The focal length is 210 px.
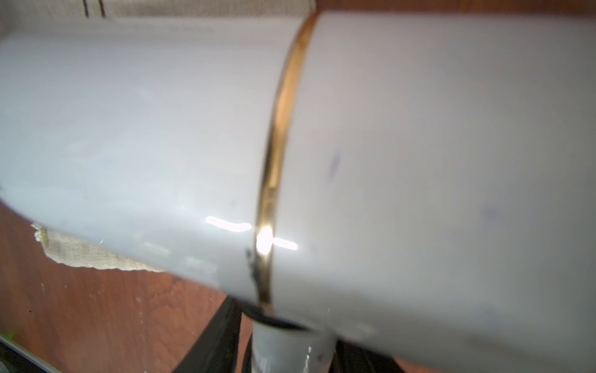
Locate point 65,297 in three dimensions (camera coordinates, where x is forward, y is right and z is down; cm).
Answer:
(19.0, -20.4, 9.7)

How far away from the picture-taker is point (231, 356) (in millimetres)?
83

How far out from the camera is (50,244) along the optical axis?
155 mm

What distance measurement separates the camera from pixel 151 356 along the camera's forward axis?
0.589ft

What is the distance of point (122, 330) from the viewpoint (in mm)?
180

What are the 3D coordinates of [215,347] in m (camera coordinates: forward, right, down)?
(0.070, -0.025, 0.051)

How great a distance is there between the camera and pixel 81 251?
0.151m

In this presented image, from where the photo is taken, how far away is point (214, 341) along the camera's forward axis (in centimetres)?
7.1

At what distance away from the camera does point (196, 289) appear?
5.41 inches

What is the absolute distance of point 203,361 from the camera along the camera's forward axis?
6.4 centimetres

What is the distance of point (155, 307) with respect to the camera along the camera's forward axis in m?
0.156

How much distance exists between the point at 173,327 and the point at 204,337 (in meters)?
0.116

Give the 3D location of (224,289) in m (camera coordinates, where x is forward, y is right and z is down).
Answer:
(0.060, -0.019, 0.029)
